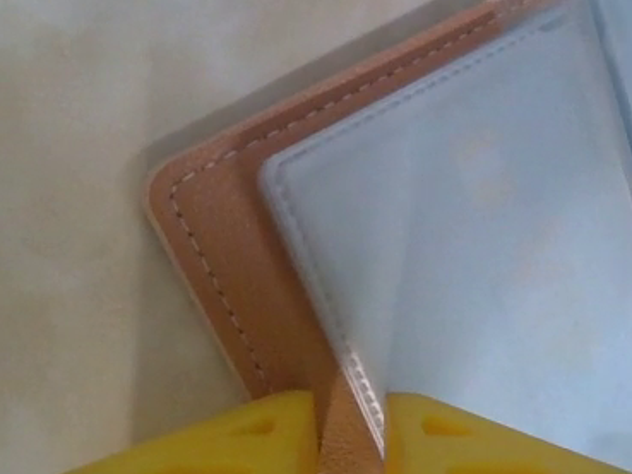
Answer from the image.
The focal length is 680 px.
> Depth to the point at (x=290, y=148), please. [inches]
3.5
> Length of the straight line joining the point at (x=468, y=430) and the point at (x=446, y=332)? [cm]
2.4
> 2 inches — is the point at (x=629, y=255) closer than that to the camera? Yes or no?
no
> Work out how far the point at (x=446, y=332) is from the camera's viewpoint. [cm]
10.3
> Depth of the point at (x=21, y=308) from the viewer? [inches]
3.2
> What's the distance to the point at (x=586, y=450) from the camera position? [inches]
4.8
